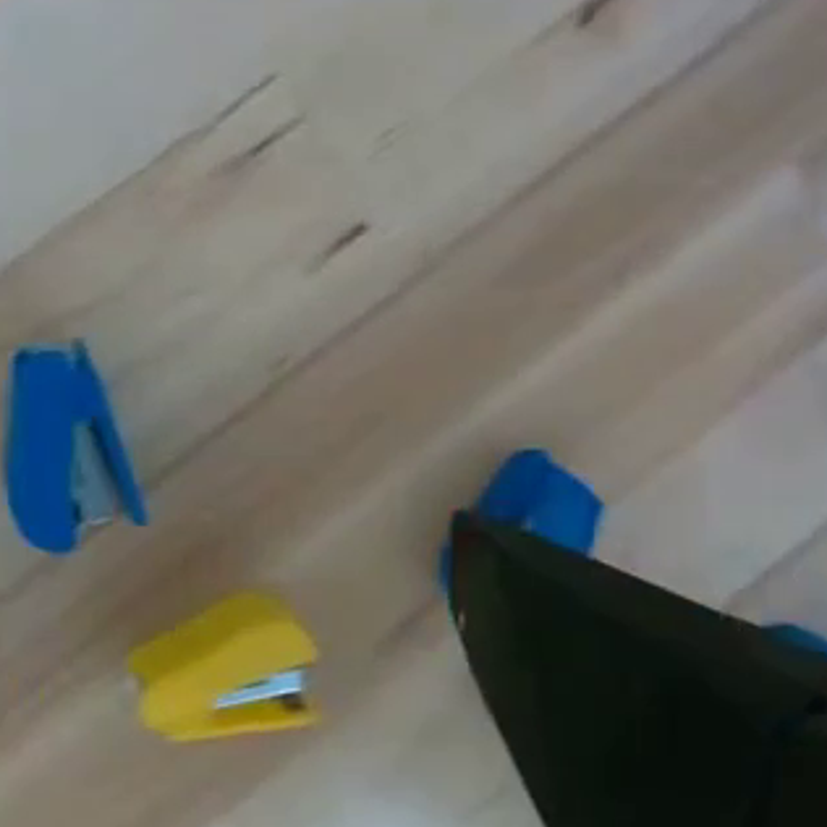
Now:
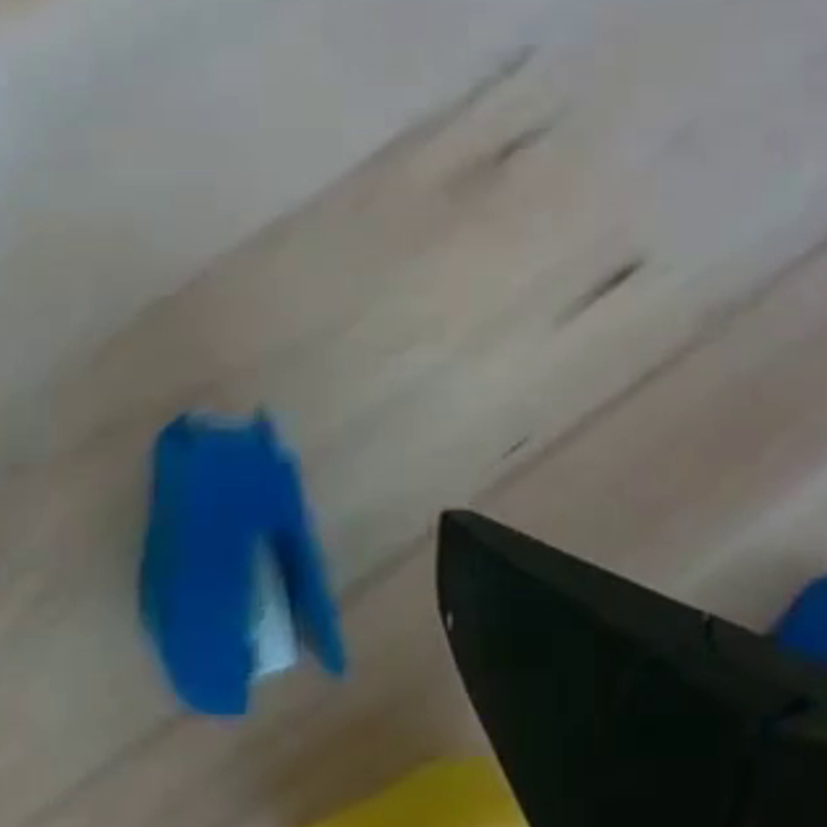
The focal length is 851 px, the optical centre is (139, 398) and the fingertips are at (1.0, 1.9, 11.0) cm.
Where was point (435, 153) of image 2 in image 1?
[204, 151]
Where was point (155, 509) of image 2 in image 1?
[11, 413]
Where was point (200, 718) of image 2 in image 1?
[39, 554]
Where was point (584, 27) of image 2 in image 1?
[314, 53]
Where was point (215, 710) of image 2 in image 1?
[51, 548]
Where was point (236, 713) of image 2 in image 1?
[67, 550]
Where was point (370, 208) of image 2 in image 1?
[158, 192]
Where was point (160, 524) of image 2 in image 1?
[7, 421]
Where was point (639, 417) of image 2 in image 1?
[372, 338]
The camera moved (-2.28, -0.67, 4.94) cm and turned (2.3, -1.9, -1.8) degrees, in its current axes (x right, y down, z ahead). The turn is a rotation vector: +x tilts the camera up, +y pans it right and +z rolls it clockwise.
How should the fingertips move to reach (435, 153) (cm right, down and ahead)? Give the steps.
Same point in image 1: (204, 151)
Lens distortion: small
With the camera's turn undone = (204, 151) rotated by (-2.3, 1.9, 1.8) degrees = (239, 189)
Disparity in x = 239 - 435 = -196 px
Pixels from centre = 239 - 139 = 100 px
Depth = (focal length · move right - pixels from centre · move ahead) / disparity = (851 · (-2.28) - 100 · 4.94) / (-196) = (-1940.28 - 494) / (-196) = -2434.28 / (-196) = 12.4 cm
Right of the camera = (x - centre x) · depth / focal length = (435 - 139) · 12.4 / 851 = 4.3 cm
Down from the camera = (y - centre y) · depth / focal length = (153 - 398) · 12.4 / 851 = -3.6 cm
Offset = (right, down, depth) - fingertips = (4.3, -3.6, 12.4) - (1.0, 1.9, 11.0) = (3.3, -5.5, 1.4) cm
Between the fingers? no
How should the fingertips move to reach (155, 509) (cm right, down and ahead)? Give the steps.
Same point in image 1: (11, 413)
Lens distortion: small
With the camera's turn undone = (11, 413) rotated by (-2.3, 1.9, 1.8) degrees = (39, 443)
Disparity in x = 39 - 155 = -116 px
Pixels from centre = 39 - 139 = -100 px
Depth = (focal length · move right - pixels from centre · move ahead) / disparity = (851 · (-2.28) - (-100) · 4.94) / (-116) = (-1940.28 - (-494)) / (-116) = -1446.28 / (-116) = 12.5 cm
Right of the camera = (x - centre x) · depth / focal length = (155 - 139) · 12.5 / 851 = 0.2 cm
Down from the camera = (y - centre y) · depth / focal length = (509 - 398) · 12.5 / 851 = 1.6 cm
Offset = (right, down, depth) - fingertips = (0.2, 1.6, 12.5) - (1.0, 1.9, 11.0) = (-0.8, -0.3, 1.5) cm
Between the fingers? no
